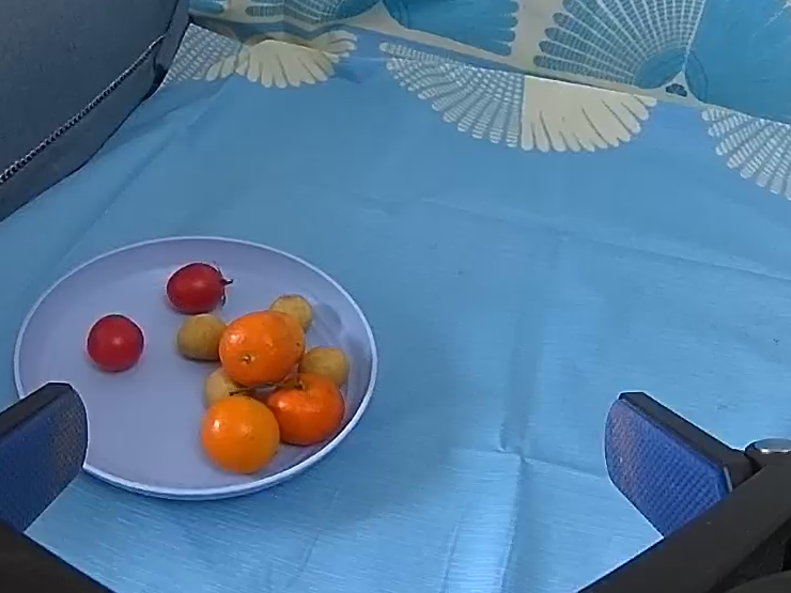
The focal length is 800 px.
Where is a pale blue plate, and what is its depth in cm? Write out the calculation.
Pixel: (144, 414)
Edges: (14, 368), (375, 368)
Apparent size = 375 − 14 = 361 px
Physical size ≈ 19.4 cm
Distance from the camera = focal length × physical size / apparent size = 800 × 19.4 / 361 = 43.0 cm
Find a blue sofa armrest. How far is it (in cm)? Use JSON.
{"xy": [20, 32], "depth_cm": 53.2}
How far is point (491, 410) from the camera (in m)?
0.427
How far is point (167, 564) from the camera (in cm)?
33.3
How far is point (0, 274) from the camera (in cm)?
46.2
